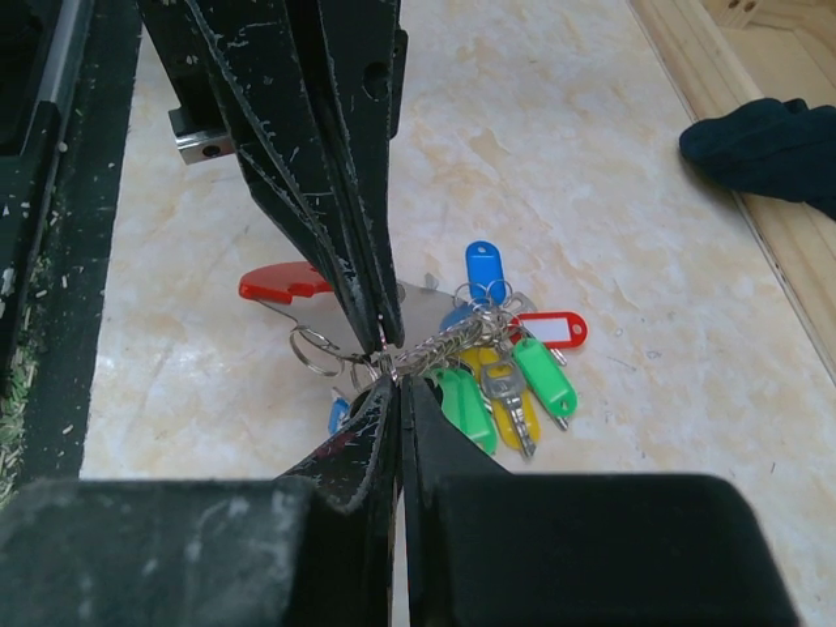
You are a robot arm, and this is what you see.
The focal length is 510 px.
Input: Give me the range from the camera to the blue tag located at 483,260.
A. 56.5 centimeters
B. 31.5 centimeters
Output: B
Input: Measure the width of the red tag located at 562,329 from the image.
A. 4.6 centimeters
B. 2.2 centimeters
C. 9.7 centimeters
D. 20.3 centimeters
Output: B
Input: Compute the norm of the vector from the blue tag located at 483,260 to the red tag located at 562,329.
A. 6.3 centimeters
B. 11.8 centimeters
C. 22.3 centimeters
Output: A
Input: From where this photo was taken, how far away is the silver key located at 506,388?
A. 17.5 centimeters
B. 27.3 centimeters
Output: B
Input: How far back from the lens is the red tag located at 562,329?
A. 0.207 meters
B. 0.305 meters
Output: B
